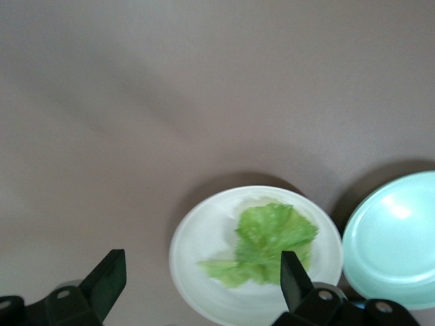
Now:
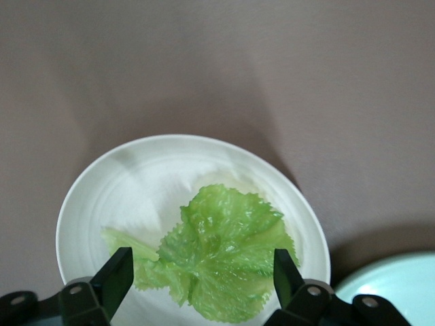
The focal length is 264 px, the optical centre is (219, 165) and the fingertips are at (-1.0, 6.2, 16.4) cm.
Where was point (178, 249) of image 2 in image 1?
[245, 254]
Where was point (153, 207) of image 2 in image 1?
[218, 238]
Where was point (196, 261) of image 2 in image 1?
[258, 255]
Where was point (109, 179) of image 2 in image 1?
[187, 236]
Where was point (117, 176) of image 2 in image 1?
[190, 232]
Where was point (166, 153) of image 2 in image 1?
[212, 206]
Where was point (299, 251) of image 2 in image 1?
[312, 221]
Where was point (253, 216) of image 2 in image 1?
[276, 215]
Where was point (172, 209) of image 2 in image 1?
[230, 233]
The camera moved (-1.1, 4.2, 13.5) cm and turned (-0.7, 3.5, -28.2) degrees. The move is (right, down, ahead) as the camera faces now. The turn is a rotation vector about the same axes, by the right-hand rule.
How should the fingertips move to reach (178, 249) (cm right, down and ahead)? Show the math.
In image 1: (245, 254)
Lens distortion: small
With the camera's turn undone = (245, 254) rotated by (0.7, -3.5, 28.2) degrees = (185, 248)
Shift in x = 185 − 178 = 7 px, too small to triangulate
Depth by eye ≈ 20.4 cm
Right of the camera = (x − centre x) × depth ÷ focal length = (178 − 219) × 20.4 ÷ 264 = -3.2 cm
Down from the camera = (y − centre y) × depth ÷ focal length = (249 − 165) × 20.4 ÷ 264 = 6.5 cm
Offset = (right, down, depth) − fingertips = (-3.2, 6.5, 20.4) − (-1.0, 6.2, 16.4) = (-2.2, 0.3, 4.0) cm
Between the fingers? no
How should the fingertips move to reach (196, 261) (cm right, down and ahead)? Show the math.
In image 1: (258, 255)
Lens distortion: small
With the camera's turn undone = (258, 255) rotated by (0.7, -3.5, 28.2) degrees = (196, 255)
Shift in y = 255 − 261 = -6 px, too small to triangulate
Depth by eye ≈ 21.8 cm
Right of the camera = (x − centre x) × depth ÷ focal length = (196 − 219) × 21.8 ÷ 264 = -1.9 cm
Down from the camera = (y − centre y) × depth ÷ focal length = (261 − 165) × 21.8 ÷ 264 = 7.9 cm
Offset = (right, down, depth) − fingertips = (-1.9, 7.9, 21.8) − (-1.0, 6.2, 16.4) = (-0.9, 1.7, 5.4) cm
Between the fingers? no
